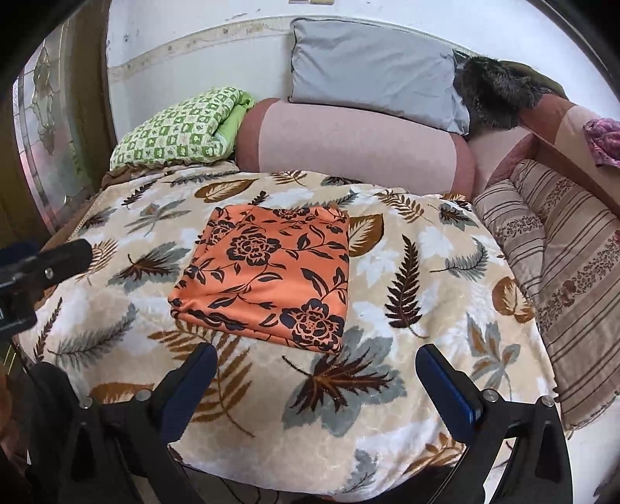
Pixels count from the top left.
Please compute the straight-line distance between the spot at pixel (252, 423) and the spot at pixel (169, 330). Measure in cm. Number only.
17.1

Which of the two, the spot at pixel (252, 423) or the spot at pixel (304, 147), is further from the camera?
spot at pixel (304, 147)

What is the depth value of the spot at pixel (214, 264), in cm? Number only.
32.0

Relative to the camera, is the spot at pixel (169, 330) nearer than the spot at pixel (231, 179)?
Yes.

camera to the spot at pixel (385, 142) distance pls
Measure in cm. Number only.
60.7

what is distance of the spot at pixel (209, 179) to the camera
Measure in cm. Number only.
59.7

Q: distance between the spot at pixel (214, 264) and the spot at pixel (385, 142), in cm? Number only.
58.9

